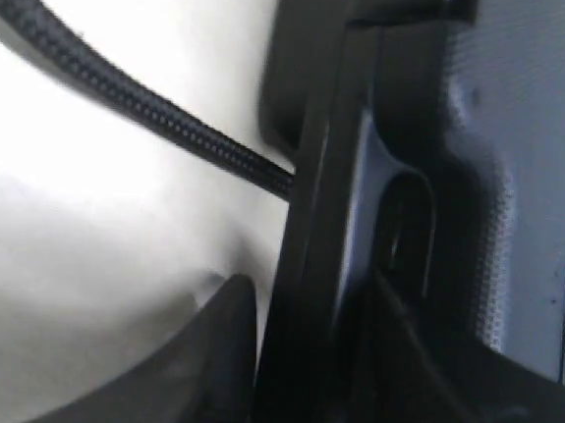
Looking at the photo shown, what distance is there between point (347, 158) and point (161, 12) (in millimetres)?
56

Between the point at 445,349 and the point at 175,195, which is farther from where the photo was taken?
the point at 175,195

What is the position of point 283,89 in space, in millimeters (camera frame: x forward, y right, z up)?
(132, 0, 34)

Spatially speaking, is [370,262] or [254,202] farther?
[254,202]

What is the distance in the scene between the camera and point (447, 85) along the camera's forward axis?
0.093 metres

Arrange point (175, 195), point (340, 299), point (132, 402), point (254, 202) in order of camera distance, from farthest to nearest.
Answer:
1. point (254, 202)
2. point (175, 195)
3. point (340, 299)
4. point (132, 402)

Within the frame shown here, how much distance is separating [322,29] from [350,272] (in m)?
0.055

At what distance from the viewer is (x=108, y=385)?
72 mm

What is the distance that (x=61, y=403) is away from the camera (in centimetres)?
10.6

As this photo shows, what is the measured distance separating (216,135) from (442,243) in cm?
6.1

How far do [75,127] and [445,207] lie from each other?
0.272ft

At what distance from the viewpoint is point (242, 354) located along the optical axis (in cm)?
9.8

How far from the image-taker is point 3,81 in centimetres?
9.0

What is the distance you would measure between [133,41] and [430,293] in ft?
0.292

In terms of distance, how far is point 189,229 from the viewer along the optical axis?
0.408 feet

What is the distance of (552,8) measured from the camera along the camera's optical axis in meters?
0.127

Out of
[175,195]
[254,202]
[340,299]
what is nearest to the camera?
[340,299]

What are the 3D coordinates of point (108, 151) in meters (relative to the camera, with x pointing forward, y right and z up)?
(0.106, -0.038, 0.013)

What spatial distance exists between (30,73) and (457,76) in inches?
3.23

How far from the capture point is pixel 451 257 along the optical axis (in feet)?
0.368

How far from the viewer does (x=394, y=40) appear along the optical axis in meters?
0.097

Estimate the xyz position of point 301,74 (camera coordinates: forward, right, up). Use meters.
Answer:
(0.126, 0.005, 0.036)

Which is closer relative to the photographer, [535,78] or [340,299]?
[340,299]
